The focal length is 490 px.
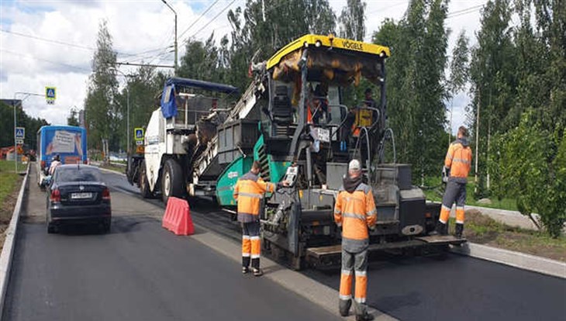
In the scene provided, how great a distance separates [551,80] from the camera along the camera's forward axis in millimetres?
20172

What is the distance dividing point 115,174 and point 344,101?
3071 centimetres

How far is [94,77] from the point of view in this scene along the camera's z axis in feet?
173

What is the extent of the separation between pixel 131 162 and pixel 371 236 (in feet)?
45.6

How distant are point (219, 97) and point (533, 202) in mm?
9448

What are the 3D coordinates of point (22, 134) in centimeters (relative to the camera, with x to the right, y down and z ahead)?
(-1503, -150, 2858)

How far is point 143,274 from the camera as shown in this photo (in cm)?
727

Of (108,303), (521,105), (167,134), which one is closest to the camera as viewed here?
(108,303)

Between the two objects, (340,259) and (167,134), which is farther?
(167,134)

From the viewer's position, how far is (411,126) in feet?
53.9

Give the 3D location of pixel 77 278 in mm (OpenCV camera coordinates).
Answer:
(-2912, 1673, 6996)

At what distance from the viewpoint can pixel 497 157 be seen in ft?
33.4

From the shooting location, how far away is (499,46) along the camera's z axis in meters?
23.6

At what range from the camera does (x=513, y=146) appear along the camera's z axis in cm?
942

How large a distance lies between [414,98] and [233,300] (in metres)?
12.3

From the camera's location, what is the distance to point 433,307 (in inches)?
228

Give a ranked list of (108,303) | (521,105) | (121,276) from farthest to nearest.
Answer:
(521,105) → (121,276) → (108,303)

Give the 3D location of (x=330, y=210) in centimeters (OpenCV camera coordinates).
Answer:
(72, 76, 747)

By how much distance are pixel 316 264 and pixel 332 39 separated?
11.5 feet

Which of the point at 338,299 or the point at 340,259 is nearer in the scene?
the point at 338,299

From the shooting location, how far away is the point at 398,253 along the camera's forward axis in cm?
837

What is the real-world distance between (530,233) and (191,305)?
7.17 m

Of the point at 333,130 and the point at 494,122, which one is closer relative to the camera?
the point at 333,130
